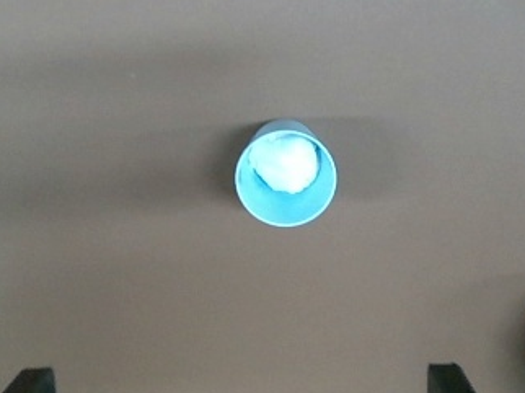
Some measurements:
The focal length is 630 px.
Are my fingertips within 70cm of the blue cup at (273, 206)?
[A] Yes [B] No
[A]
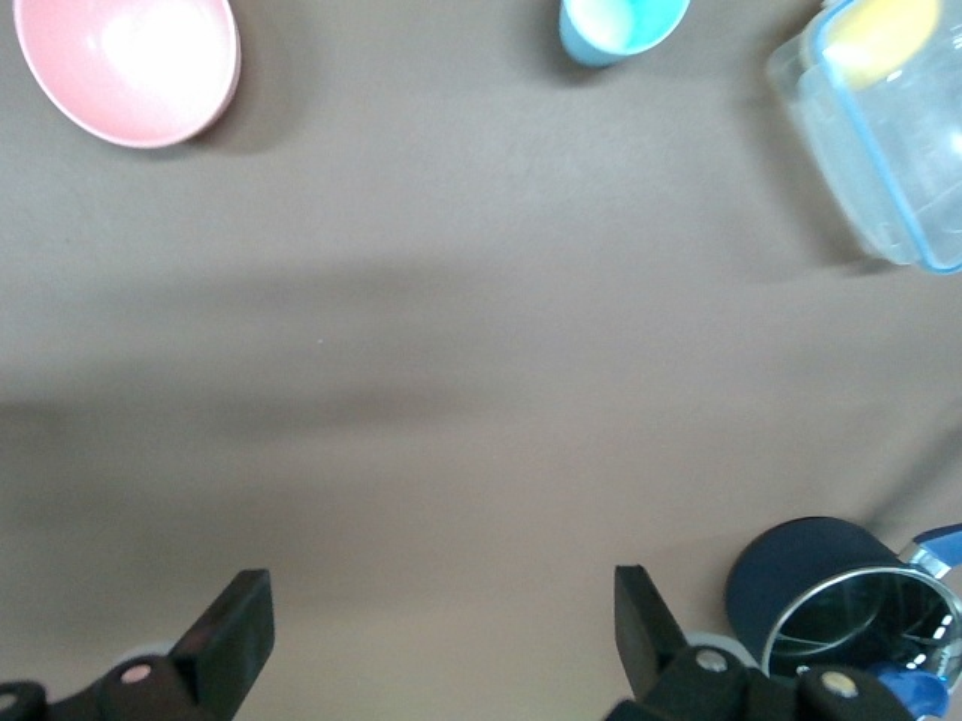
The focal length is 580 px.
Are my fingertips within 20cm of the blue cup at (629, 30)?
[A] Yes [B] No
[B]
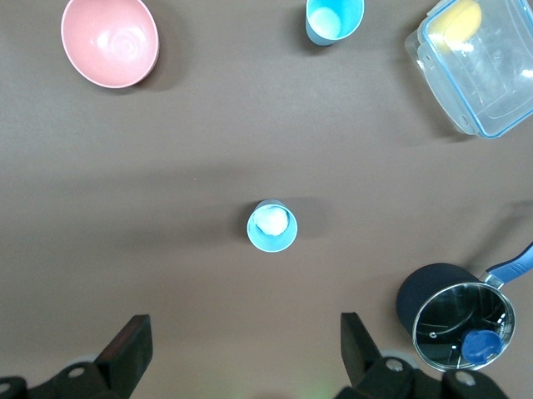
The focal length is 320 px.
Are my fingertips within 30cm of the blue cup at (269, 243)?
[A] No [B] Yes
[A]
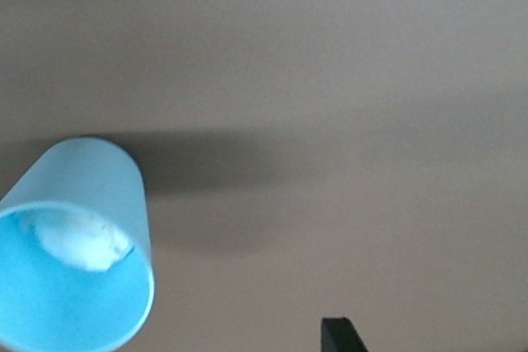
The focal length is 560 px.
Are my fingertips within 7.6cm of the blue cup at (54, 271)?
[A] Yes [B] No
[B]
